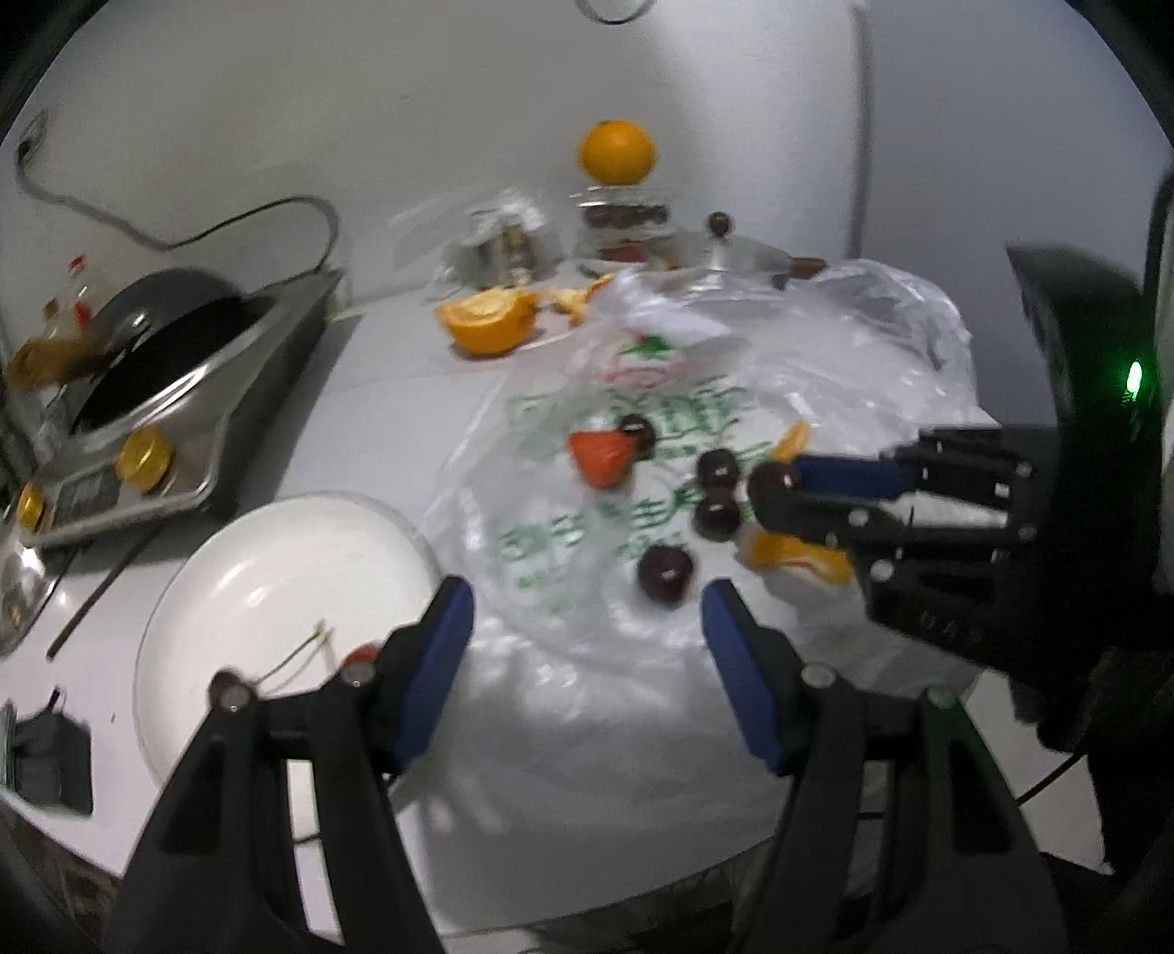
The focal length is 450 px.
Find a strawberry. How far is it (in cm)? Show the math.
Position in the image: (601, 455)
Edges: (574, 461), (632, 459)
Apparent size = √((632 − 574)² + (461 − 459)²) = 58 px
Physical size ≈ 3.1 cm
Distance = focal length × physical size / apparent size = 450 × 3.1 / 58 = 24.1 cm
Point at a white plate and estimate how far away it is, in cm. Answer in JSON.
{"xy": [299, 561], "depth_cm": 20.8}
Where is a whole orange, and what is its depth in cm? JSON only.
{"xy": [617, 153], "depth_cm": 43.0}
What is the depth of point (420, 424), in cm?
32.1
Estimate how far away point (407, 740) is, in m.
0.064
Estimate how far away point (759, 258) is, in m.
0.429
